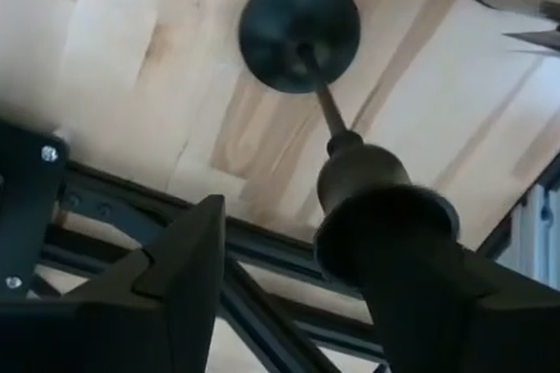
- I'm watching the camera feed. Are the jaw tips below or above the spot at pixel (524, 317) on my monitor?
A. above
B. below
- A
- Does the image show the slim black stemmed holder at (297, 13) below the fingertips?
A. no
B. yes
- A
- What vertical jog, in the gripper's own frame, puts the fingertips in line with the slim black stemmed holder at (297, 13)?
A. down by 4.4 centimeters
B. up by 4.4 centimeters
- B
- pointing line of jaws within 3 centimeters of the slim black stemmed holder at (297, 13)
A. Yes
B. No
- B
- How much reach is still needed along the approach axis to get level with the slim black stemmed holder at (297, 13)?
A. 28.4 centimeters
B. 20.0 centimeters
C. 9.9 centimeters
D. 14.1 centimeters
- D
